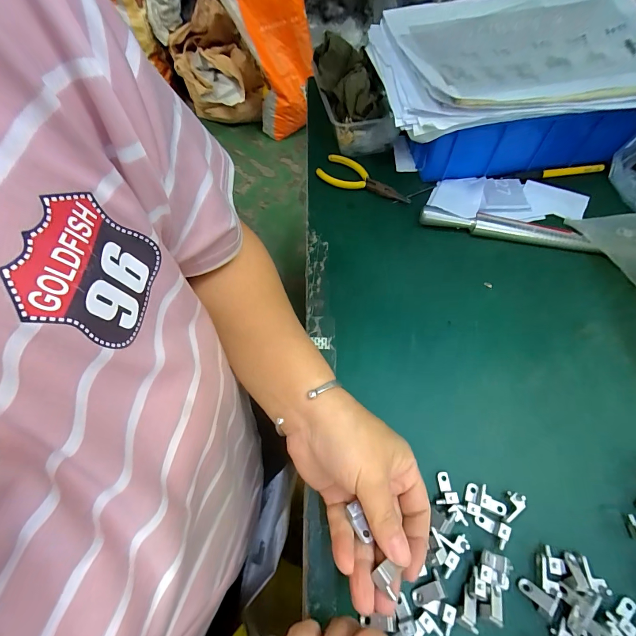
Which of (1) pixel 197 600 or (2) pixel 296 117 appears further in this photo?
(2) pixel 296 117

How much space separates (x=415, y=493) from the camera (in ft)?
0.752

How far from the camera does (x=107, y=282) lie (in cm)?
15.2

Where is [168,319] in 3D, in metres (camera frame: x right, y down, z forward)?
(-0.088, 0.001, 0.198)

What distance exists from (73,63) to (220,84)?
2044 mm

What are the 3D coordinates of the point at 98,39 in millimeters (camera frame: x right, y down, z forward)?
(-89, -112, 135)

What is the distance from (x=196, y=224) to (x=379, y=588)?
250mm

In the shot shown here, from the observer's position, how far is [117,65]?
0.470 feet

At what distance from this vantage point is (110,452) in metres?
0.157

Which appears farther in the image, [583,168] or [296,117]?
[296,117]

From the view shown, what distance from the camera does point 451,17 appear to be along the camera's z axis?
0.416 m

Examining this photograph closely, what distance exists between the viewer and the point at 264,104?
5.785 ft

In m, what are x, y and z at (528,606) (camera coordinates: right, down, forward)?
(0.149, 0.205, 0.239)

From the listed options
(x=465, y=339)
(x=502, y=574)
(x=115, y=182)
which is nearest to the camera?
(x=115, y=182)

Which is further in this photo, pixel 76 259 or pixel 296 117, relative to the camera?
pixel 296 117

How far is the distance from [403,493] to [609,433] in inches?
8.11

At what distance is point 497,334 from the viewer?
0.341 meters

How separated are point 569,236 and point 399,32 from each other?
0.318 m

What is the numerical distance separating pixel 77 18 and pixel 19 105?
0.148 feet

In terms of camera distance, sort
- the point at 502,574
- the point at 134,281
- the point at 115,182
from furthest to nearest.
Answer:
1. the point at 502,574
2. the point at 134,281
3. the point at 115,182

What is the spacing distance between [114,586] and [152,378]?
10.5 centimetres

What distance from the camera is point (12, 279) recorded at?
0.399 feet

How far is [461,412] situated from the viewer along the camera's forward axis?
30.5 centimetres
